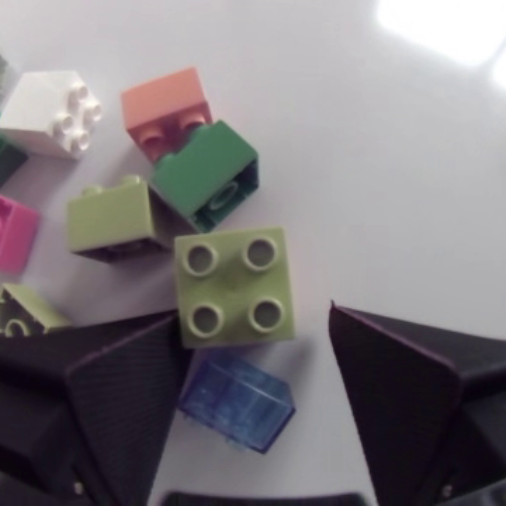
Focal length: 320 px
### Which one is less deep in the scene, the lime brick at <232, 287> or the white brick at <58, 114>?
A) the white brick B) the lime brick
B) the lime brick

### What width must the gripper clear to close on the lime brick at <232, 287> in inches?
1.2 in

